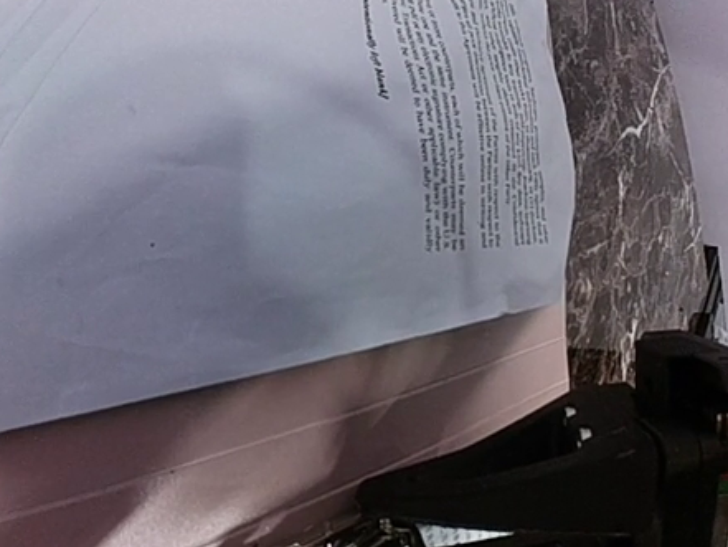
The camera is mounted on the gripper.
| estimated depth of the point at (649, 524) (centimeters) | 11.0 |
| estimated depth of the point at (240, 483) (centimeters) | 12.8 |
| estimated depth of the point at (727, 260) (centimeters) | 57.8 |
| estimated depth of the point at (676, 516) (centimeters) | 10.8 |
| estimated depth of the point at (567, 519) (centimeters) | 11.8 |
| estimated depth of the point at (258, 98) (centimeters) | 13.5 |
